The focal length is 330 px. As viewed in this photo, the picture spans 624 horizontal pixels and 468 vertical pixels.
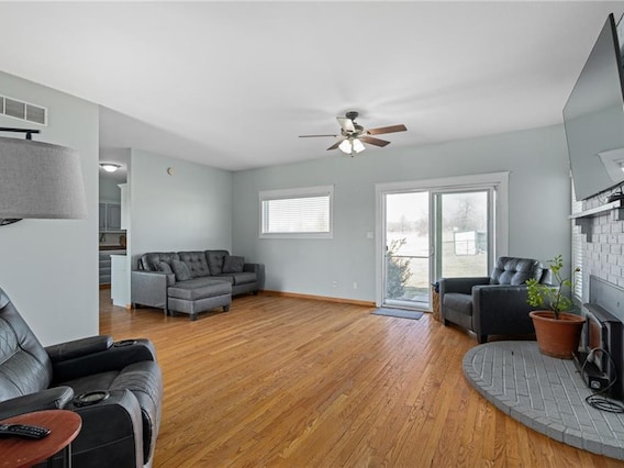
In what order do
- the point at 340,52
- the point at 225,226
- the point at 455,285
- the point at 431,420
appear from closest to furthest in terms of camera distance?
the point at 431,420 → the point at 340,52 → the point at 455,285 → the point at 225,226

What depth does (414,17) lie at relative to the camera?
222 cm

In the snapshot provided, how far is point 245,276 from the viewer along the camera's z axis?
6.53 meters

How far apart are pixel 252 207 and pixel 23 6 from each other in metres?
5.28

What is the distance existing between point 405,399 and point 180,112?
379 cm

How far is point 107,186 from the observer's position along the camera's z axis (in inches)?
351

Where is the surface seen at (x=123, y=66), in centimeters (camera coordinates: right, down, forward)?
(-161, -143, 289)

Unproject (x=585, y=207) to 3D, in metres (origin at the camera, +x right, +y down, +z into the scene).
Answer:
(2.66, -0.26, 3.23)

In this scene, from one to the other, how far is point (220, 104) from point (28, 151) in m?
2.82

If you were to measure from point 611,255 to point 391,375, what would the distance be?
1.95 m

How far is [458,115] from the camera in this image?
4.02 meters

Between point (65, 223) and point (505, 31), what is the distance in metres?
4.27

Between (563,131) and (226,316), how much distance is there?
5.33 metres

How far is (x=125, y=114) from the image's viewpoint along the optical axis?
4.03 metres

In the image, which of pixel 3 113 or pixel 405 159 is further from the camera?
pixel 405 159

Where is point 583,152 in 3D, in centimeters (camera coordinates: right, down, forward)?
(211, -63, 256)

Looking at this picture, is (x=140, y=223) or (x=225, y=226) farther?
(x=225, y=226)

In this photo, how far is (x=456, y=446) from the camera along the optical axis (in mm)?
1961

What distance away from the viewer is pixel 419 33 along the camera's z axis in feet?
7.86

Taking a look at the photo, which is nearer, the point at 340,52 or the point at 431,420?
the point at 431,420

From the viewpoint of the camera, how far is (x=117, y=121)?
4.27 meters

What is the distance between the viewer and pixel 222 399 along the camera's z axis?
254 cm

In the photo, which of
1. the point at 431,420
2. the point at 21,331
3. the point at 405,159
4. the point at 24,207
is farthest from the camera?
the point at 405,159
